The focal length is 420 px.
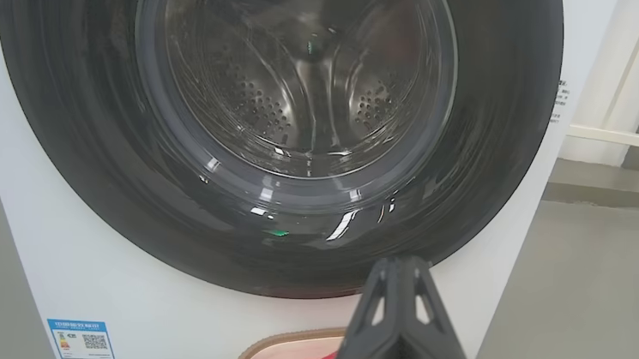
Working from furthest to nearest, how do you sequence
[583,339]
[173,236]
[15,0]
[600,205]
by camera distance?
[600,205]
[583,339]
[173,236]
[15,0]

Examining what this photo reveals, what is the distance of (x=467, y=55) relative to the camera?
0.380m

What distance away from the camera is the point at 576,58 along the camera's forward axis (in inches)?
15.55

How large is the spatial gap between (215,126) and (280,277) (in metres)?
0.179

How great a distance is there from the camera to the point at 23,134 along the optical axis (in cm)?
43.6

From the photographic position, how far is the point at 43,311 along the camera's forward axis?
54.2cm

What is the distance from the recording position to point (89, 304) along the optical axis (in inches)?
21.10

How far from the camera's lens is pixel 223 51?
1.474 feet

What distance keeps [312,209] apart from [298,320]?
0.525ft

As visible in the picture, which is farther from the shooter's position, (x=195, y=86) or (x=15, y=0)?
(x=195, y=86)

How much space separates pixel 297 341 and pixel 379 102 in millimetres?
317

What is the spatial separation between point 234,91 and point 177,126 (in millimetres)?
67

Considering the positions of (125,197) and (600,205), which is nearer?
(125,197)

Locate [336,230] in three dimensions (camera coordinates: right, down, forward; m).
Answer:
(0.020, 0.057, 0.466)

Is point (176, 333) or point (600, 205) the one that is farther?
point (600, 205)

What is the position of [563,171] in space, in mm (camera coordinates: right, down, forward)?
(895, -31, 1410)

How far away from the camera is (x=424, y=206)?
1.442 ft

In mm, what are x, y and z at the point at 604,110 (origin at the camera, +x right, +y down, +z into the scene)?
(1024, -254, 1363)

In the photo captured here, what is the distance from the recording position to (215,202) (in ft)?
1.511

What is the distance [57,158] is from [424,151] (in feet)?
1.140

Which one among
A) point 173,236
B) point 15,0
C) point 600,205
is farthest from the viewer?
point 600,205

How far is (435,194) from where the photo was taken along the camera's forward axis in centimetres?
43.4

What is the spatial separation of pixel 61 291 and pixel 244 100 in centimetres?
30.9
